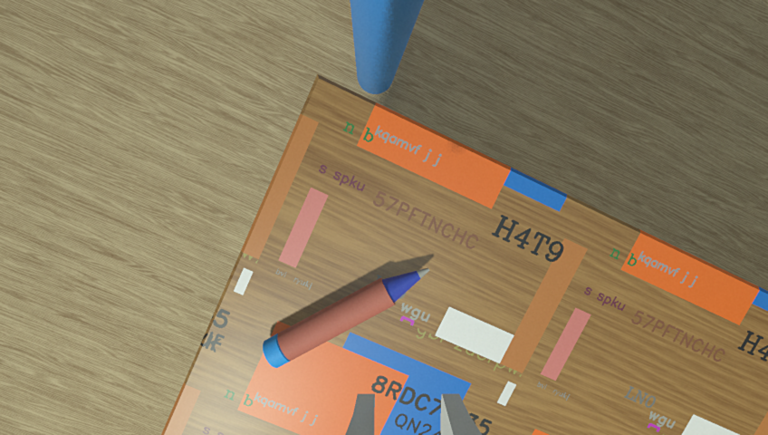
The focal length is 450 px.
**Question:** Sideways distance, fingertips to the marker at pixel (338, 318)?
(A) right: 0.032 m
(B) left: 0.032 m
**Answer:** B

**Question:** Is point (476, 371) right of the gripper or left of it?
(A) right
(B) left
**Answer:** A

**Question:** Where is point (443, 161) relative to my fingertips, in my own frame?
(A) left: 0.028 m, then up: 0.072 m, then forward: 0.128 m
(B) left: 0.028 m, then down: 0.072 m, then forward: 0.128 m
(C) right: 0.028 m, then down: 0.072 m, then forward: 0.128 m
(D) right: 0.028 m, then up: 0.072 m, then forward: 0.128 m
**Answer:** D

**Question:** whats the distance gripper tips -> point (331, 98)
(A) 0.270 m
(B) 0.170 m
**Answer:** B

